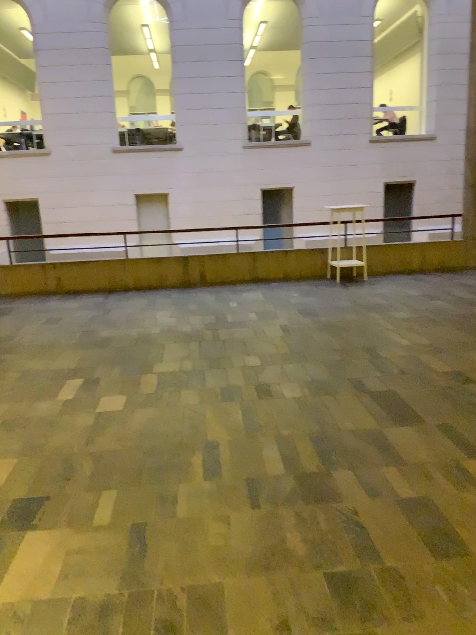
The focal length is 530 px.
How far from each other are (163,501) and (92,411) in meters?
1.32

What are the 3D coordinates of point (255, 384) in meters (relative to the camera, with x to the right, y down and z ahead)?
(0.15, 0.58, 4.16)

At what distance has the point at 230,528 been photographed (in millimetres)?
2395

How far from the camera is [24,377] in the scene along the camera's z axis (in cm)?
450

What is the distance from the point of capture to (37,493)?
2740 mm

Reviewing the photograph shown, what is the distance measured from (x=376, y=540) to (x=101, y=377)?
9.28ft

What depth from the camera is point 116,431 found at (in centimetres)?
343

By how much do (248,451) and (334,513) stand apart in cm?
76

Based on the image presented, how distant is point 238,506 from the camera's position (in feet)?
8.40

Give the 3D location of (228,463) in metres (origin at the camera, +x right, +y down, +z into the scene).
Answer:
(-0.05, 0.86, 2.96)

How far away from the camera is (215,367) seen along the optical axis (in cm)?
459

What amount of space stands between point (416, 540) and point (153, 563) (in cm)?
111

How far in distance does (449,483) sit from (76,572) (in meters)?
1.81

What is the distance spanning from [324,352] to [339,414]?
4.47 feet

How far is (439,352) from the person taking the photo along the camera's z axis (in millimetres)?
4766

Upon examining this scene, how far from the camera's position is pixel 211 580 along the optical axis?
207cm

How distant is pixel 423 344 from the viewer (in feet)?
16.4

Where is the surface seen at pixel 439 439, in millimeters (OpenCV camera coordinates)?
(1202, 765, 3143)
